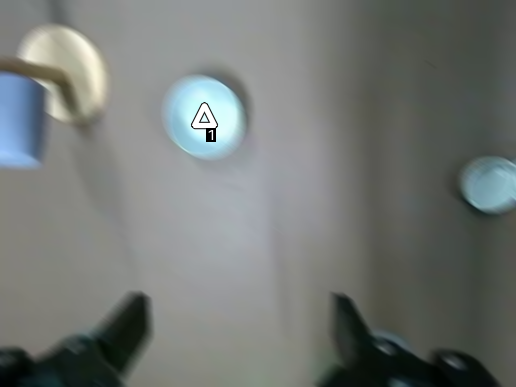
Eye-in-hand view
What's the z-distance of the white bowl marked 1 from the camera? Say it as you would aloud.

Five hundred nineteen millimetres

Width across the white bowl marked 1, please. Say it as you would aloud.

One hundred twenty-two millimetres

